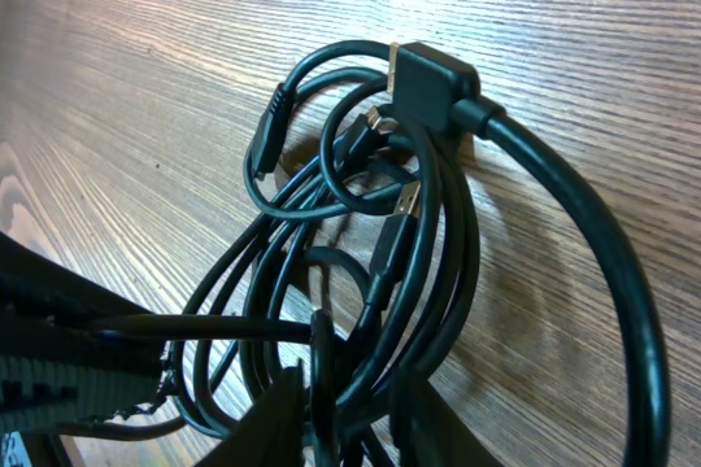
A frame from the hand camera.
Relative to the end effector, the black plug located at <271, 130> falls on the left.
Moving straight along its axis, the tool tip reaches the level of the black plug located at <271, 130> after 12 cm.
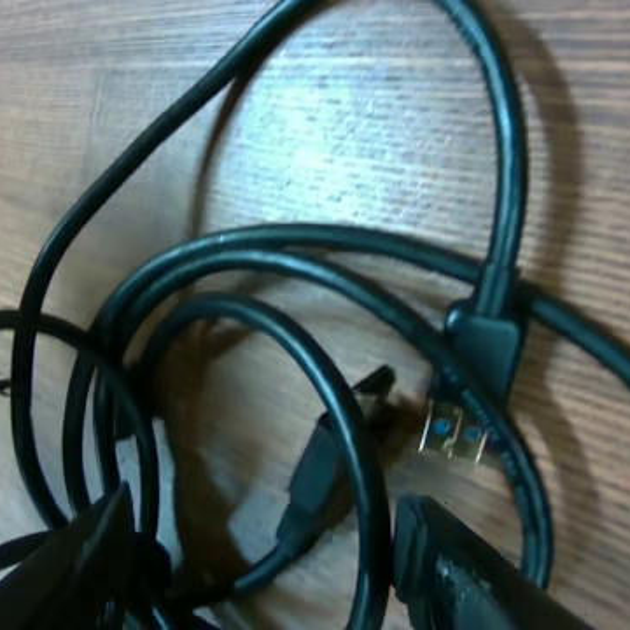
Relative to the end effector, the black plug located at <321, 497> falls on the right.
